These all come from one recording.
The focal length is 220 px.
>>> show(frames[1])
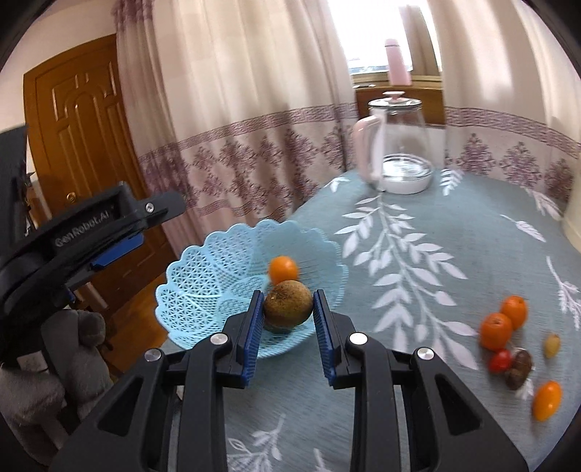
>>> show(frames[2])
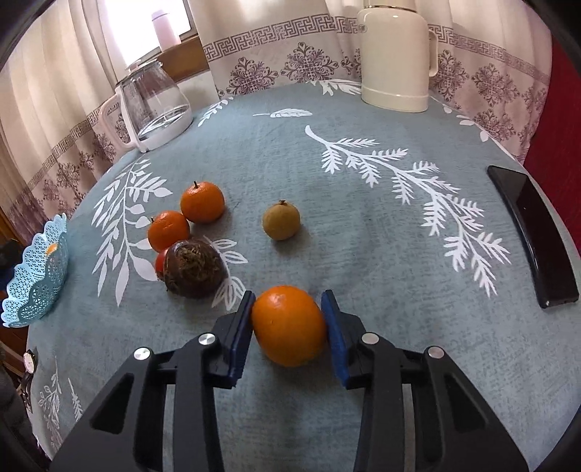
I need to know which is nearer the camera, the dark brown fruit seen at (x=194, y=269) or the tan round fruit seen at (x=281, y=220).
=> The dark brown fruit
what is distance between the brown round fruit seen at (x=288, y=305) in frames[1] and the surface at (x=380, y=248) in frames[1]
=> 240 mm
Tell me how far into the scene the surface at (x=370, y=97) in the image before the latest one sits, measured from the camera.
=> 529 mm
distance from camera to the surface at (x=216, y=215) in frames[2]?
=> 189 mm
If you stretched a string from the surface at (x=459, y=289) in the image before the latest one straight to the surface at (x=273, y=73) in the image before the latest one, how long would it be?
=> 754 mm
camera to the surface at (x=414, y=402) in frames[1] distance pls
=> 48 mm
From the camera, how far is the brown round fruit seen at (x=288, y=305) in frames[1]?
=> 106 mm
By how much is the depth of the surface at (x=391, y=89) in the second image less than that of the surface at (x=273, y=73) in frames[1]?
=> 314 mm
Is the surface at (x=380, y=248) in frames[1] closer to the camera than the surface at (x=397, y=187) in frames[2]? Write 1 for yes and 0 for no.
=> 0
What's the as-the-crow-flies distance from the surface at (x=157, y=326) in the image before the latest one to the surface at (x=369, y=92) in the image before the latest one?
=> 1640 mm
